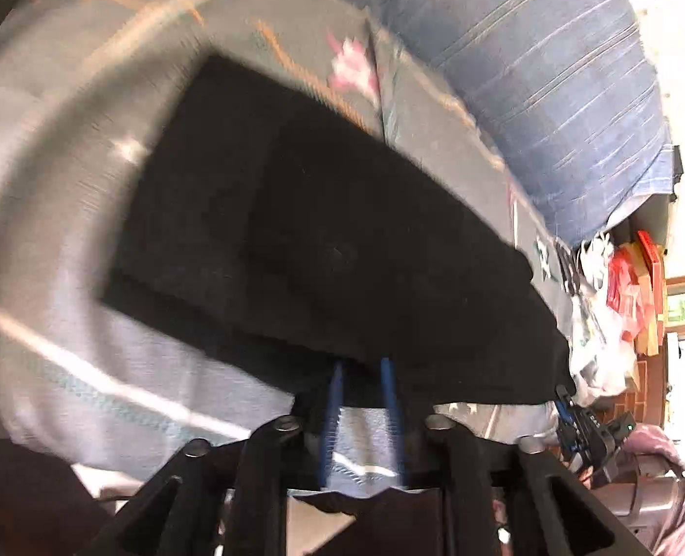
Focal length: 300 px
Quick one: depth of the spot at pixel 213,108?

13.0 cm

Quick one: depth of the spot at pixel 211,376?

12.4 cm

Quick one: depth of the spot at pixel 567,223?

59.6 cm

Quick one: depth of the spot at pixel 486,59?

33.1 cm

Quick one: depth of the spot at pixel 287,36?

16.6 cm

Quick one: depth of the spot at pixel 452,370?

20.1 cm

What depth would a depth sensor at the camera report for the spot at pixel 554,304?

45.0 cm

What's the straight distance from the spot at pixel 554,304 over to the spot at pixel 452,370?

39.5 cm

